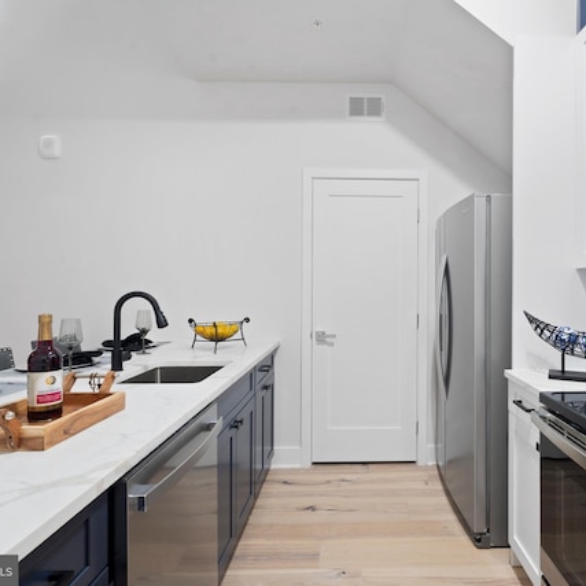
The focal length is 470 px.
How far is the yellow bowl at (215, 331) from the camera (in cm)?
278.3
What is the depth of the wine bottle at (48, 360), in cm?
108.4
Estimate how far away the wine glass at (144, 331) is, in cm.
275.6
